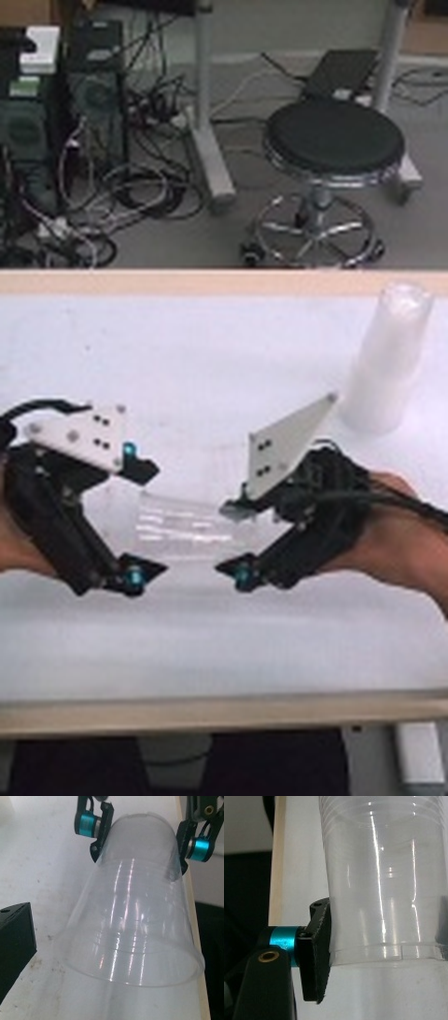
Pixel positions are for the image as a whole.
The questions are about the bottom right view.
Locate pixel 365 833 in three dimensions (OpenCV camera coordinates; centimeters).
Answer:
(1.1, -2.8, 8.3)

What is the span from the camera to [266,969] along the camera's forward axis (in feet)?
0.212

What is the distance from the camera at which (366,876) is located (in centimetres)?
8.2

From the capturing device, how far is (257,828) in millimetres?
1073

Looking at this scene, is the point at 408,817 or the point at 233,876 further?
the point at 233,876

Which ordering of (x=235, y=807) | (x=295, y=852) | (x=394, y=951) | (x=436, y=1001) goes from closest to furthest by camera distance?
(x=394, y=951), (x=436, y=1001), (x=295, y=852), (x=235, y=807)

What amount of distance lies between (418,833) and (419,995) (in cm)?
15.2

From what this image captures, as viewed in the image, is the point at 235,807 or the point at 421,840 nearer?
the point at 421,840

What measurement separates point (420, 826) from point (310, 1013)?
0.171 m

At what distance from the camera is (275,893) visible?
23.5 cm

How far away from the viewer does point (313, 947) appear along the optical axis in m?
0.077

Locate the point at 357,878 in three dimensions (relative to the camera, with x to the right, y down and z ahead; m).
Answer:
(0.008, -0.011, 0.084)

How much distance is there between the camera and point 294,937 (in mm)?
80

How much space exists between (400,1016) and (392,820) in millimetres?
162

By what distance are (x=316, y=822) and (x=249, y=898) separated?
0.637 feet

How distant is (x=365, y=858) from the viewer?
0.083 metres

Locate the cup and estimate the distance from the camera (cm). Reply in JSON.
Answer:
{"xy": [385, 884], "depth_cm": 8.0}

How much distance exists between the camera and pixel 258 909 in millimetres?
385
